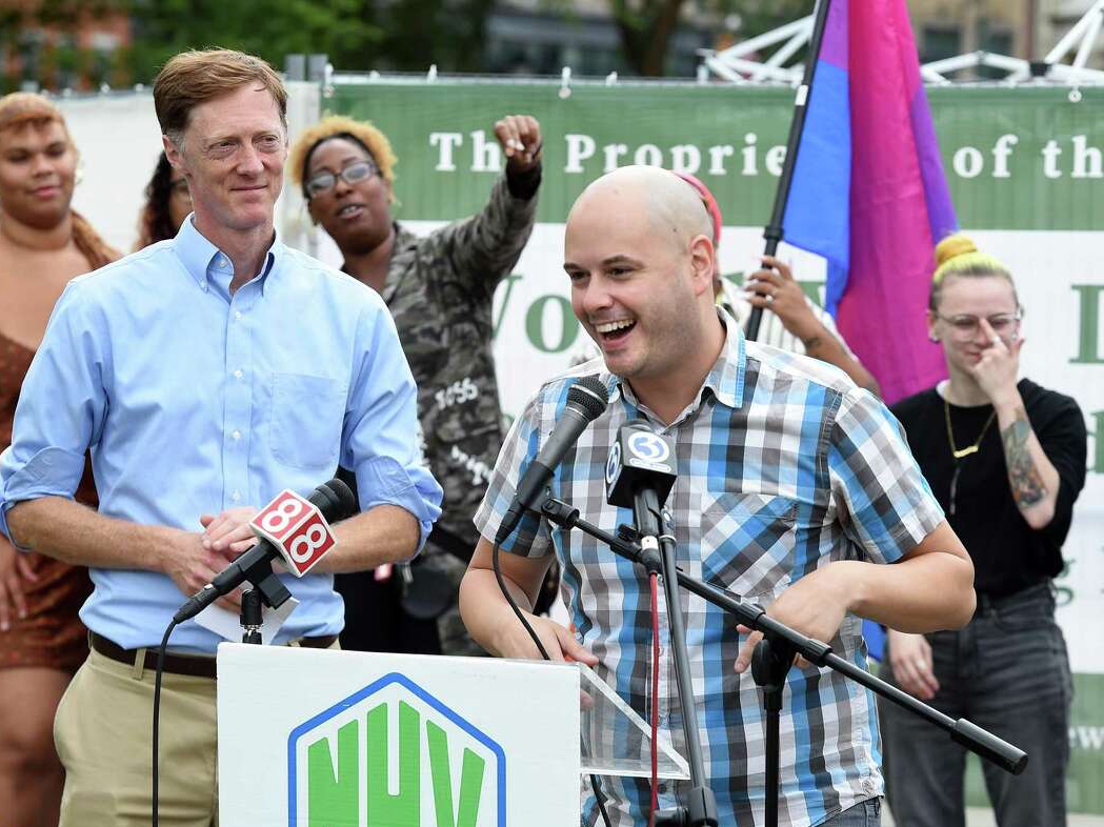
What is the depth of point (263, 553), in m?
5.80
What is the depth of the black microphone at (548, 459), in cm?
560.5
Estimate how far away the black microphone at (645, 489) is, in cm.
544.9
